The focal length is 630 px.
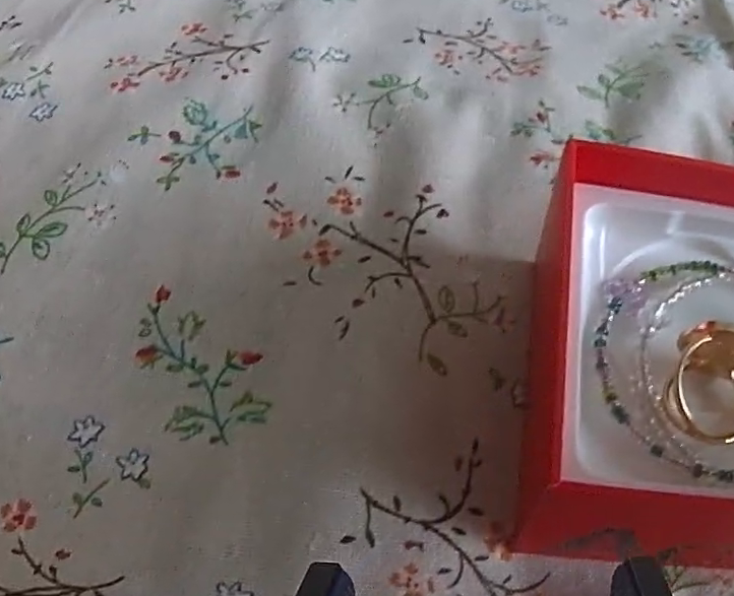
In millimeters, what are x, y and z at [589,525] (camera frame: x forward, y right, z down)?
(153, 48, 49)

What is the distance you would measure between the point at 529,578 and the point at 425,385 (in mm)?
59

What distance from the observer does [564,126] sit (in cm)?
25.6

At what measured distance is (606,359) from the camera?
6.77 inches

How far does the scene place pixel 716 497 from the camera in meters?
0.133

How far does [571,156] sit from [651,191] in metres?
0.027

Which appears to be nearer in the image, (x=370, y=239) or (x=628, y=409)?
(x=628, y=409)

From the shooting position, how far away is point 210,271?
0.221m

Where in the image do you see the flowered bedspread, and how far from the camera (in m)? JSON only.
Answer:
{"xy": [184, 100], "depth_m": 0.259}

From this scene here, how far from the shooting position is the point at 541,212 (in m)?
0.237

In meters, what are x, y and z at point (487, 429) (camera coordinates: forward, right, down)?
(0.199, 0.032, 0.036)

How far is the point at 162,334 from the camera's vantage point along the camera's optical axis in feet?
0.687

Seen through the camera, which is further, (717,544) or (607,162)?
(607,162)

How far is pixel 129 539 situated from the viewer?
17.6 centimetres

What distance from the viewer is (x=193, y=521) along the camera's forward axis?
179 mm

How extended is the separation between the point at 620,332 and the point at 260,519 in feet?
0.329

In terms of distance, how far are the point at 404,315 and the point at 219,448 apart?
0.209ft

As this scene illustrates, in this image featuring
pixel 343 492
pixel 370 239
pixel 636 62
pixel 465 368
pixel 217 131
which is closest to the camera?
pixel 343 492
